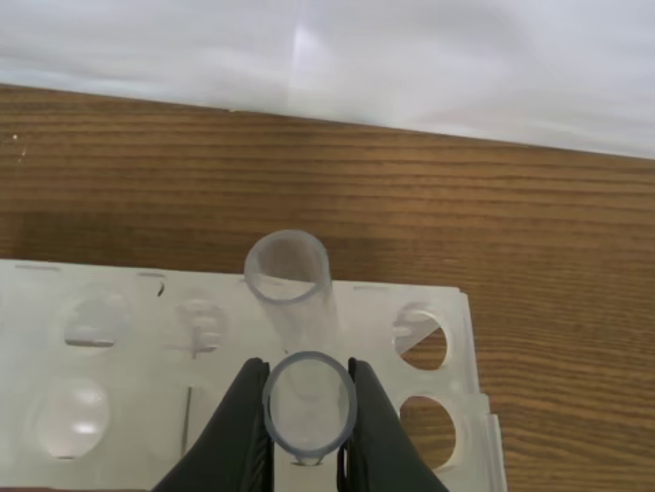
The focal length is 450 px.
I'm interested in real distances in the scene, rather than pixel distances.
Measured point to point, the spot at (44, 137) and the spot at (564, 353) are 302 mm apart.
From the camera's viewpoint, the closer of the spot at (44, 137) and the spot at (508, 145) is the spot at (44, 137).
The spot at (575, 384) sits 225 mm from the camera.
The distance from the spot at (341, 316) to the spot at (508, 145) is 215 mm.
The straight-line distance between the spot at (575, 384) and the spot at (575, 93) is 157 mm.
